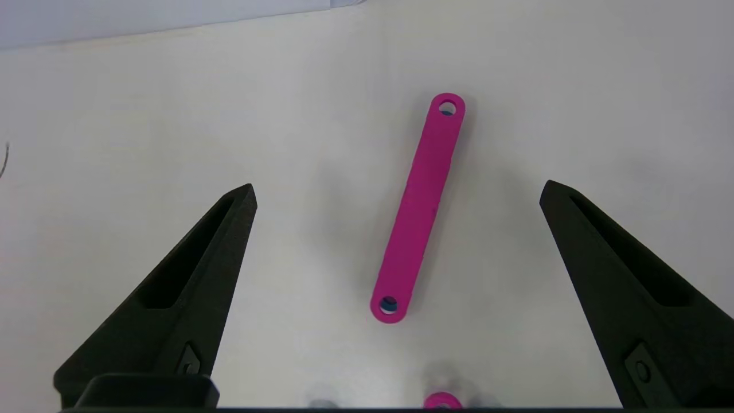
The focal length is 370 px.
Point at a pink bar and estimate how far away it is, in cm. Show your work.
Pixel: (401, 261)
Edge pixels: (383, 322), (452, 94)
Span in pixels = sqrt((452 - 383)**2 + (322 - 94)**2) = 238 px
Actual span ~ 13.1 cm
Distance = focal length * actual span / span in pixels = 370 * 13.1 / 238 = 20.4 cm
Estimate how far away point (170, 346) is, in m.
0.07
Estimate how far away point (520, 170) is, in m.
0.21
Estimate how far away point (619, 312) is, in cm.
8.7
